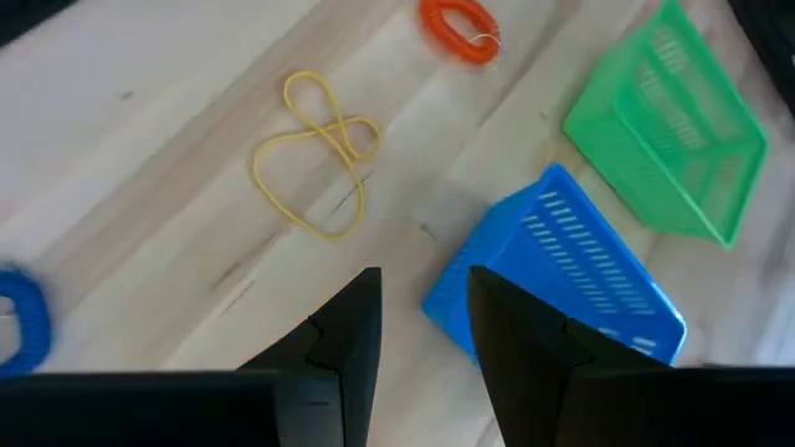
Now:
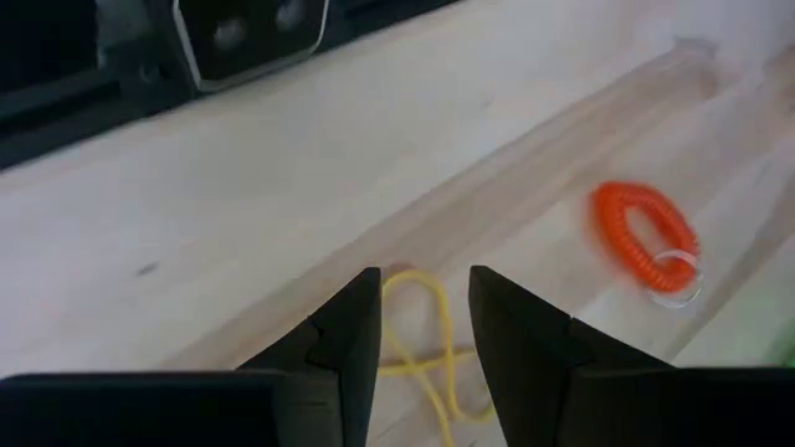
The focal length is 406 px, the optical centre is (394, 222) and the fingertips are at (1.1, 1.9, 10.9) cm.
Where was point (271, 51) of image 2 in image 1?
out of view
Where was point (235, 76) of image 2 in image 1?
out of view
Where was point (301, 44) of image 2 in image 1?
out of view
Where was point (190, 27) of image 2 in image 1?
out of view
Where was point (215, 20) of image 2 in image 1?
out of view
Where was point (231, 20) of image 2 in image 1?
out of view
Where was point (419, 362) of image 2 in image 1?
[323, 127]
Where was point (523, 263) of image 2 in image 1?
[379, 61]
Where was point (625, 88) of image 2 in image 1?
out of view
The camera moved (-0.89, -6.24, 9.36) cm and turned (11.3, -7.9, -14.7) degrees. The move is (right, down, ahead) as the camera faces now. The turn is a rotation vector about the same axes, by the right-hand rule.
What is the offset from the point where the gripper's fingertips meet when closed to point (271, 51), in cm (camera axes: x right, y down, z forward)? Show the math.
Same point in image 1: out of view, so can't triangulate
Estimated depth ≈ 12.3 cm
Right of the camera = (x - centre x) · depth / focal length = (271 - 394) · 12.3 / 406 = -3.7 cm
Down from the camera = (y - centre y) · depth / focal length = (51 - 222) · 12.3 / 406 = -5.2 cm
Offset = (right, down, depth) - fingertips = (-3.7, -5.2, 12.3) - (1.1, 1.9, 10.9) = (-4.8, -7.1, 1.4) cm
If I closed now, would that point be between the fingertips? no
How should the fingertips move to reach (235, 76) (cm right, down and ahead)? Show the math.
Same point in image 1: out of view, so can't triangulate
Estimated depth ≈ 12.2 cm
Right of the camera = (x - centre x) · depth / focal length = (235 - 394) · 12.2 / 406 = -4.8 cm
Down from the camera = (y - centre y) · depth / focal length = (76 - 222) · 12.2 / 406 = -4.4 cm
Offset = (right, down, depth) - fingertips = (-4.8, -4.4, 12.2) - (1.1, 1.9, 10.9) = (-5.9, -6.3, 1.3) cm
If I closed now, would that point be between the fingertips? no
